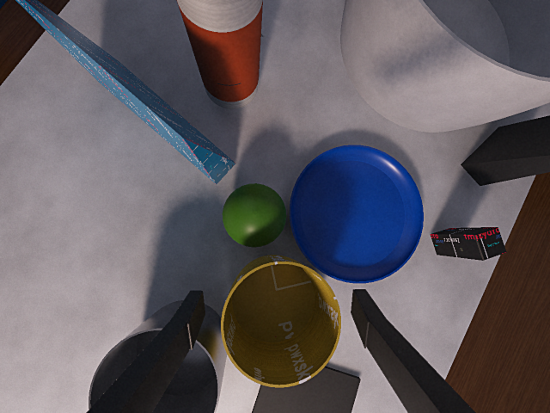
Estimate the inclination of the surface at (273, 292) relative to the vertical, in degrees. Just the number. 90
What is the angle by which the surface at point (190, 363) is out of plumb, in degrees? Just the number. 90
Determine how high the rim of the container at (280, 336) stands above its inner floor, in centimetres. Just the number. 7
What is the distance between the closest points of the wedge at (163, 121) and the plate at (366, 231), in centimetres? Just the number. 6
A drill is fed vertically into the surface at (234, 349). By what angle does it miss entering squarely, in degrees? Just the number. 89
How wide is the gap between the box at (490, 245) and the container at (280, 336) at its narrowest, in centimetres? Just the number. 14
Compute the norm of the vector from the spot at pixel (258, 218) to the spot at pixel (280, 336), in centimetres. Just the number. 12
